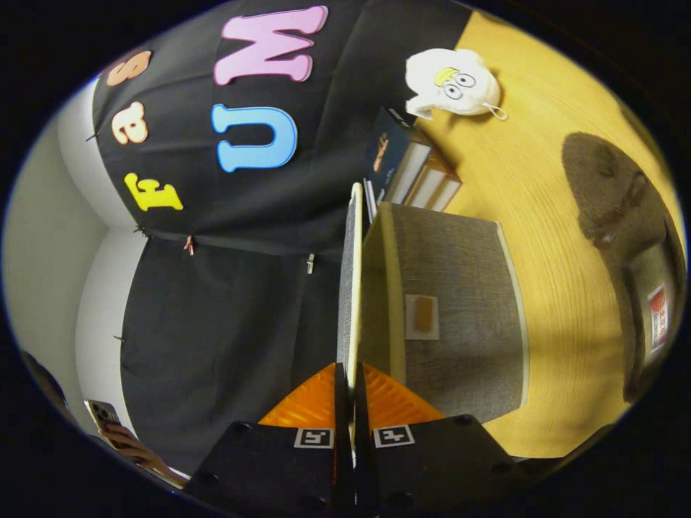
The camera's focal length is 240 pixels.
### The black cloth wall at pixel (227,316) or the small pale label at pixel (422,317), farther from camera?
the black cloth wall

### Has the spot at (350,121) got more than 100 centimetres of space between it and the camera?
no

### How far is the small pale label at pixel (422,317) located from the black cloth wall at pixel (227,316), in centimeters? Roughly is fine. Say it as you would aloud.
one hundred ten centimetres

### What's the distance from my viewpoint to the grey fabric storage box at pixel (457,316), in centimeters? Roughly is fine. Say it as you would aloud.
eighteen centimetres

